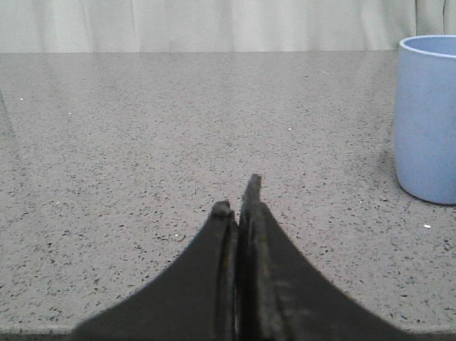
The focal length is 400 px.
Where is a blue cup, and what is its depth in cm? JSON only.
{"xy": [450, 117], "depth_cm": 24.8}
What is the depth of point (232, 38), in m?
0.761
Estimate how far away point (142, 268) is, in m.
0.225
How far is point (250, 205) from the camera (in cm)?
11.1
